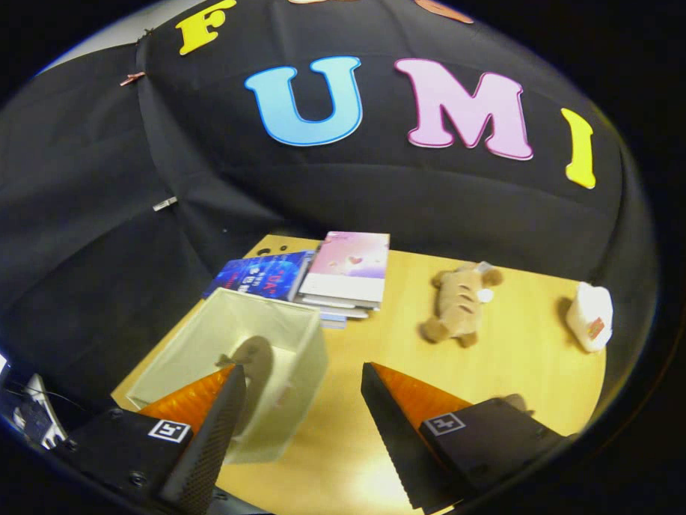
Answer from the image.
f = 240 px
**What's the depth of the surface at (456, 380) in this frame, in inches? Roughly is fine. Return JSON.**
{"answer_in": 14}

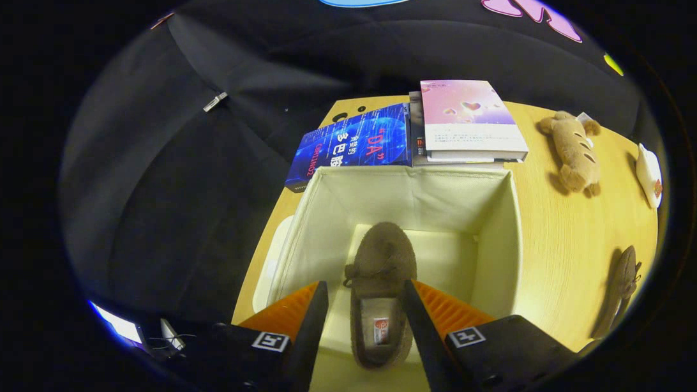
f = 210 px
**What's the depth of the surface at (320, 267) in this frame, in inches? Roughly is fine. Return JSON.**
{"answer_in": 9}

